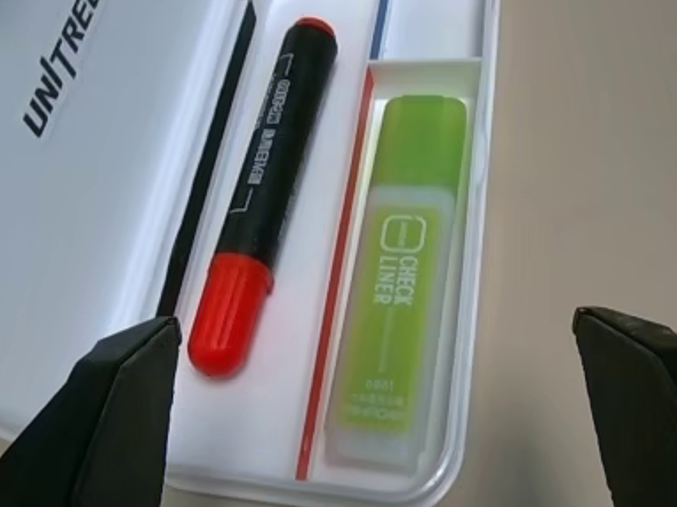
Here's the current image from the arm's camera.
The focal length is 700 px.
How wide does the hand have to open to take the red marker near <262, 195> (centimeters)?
1.6 cm.
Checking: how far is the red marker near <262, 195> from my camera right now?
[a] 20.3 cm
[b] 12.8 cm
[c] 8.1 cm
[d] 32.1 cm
a
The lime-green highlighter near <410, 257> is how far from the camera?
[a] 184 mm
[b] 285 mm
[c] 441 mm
a
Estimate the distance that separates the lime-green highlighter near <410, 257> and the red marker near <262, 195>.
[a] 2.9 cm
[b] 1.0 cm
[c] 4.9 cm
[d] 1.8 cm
c
